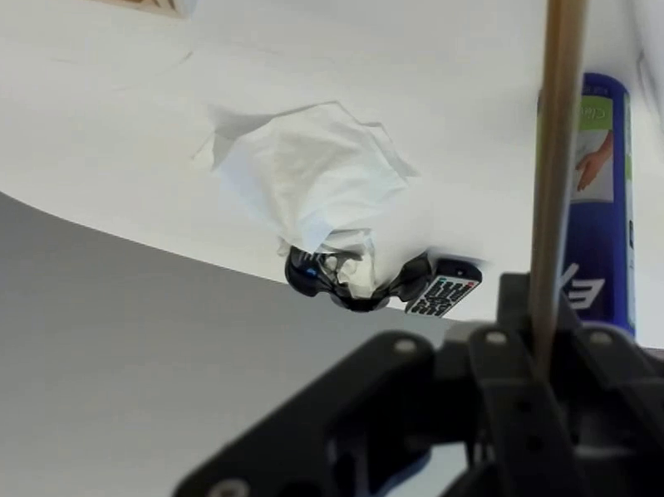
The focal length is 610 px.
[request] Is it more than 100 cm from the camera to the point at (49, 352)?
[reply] yes
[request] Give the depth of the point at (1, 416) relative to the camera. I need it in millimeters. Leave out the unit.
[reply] 2174
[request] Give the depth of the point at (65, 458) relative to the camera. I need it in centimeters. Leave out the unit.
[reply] 217.1
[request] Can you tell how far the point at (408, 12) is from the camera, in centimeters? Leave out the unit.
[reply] 29.2
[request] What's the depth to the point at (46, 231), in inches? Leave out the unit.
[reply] 94.0
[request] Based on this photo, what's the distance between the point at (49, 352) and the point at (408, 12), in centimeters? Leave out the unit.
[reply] 226.6
